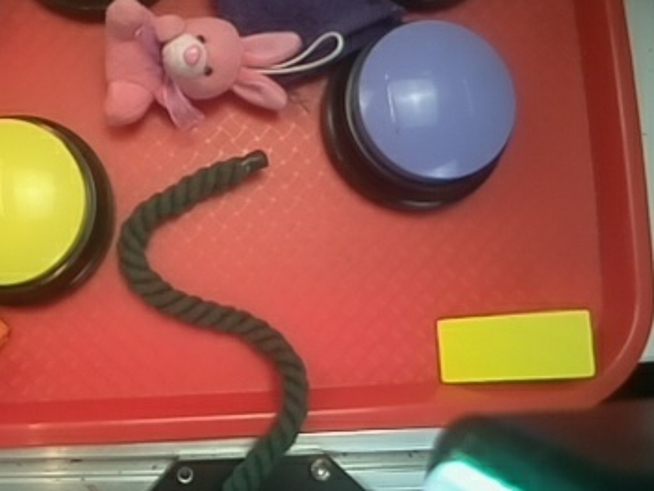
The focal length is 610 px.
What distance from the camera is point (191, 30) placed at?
0.832 ft

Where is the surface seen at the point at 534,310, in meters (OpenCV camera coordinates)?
(0.099, 0.031, 0.310)

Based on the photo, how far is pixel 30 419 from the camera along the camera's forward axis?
24.6 centimetres

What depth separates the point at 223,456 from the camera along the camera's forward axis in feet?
0.861

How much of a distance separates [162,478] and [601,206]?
0.245 m

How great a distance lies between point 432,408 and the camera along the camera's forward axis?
0.284m

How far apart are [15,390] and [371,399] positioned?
163mm

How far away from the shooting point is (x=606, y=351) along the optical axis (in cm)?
31.0

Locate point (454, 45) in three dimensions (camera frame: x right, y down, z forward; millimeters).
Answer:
(55, -86, 281)

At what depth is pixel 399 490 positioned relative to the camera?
0.922 feet

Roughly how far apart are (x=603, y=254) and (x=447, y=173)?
10.0 centimetres

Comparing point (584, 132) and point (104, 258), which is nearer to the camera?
point (104, 258)

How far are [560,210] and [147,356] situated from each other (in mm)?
210

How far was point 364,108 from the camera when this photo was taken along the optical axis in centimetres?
27.1

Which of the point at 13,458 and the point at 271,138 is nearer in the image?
the point at 13,458

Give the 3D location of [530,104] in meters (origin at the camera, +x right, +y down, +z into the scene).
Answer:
(0.099, -0.068, 0.322)

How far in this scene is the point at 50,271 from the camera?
23.8 centimetres

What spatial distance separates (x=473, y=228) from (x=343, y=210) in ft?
0.207

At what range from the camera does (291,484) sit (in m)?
0.255

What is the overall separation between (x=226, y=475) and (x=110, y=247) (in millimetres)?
115

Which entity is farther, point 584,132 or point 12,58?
point 584,132
